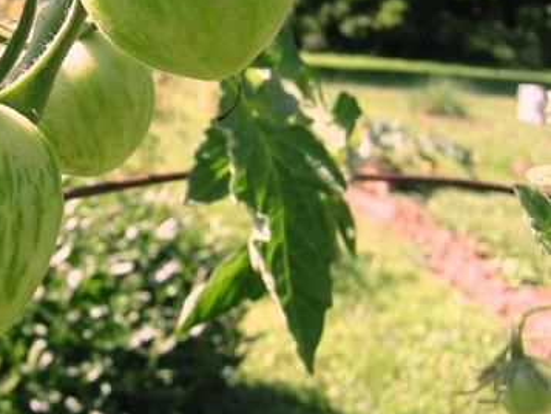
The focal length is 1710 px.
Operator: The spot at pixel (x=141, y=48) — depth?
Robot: About 31.3 cm.
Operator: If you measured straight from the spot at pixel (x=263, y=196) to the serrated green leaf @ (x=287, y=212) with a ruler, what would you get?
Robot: About 0.9 cm.
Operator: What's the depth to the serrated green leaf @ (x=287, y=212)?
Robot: About 52.0 cm.
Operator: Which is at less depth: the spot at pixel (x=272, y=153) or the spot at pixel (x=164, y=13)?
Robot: The spot at pixel (x=164, y=13).
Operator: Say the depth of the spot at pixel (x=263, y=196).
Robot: About 52.0 cm.
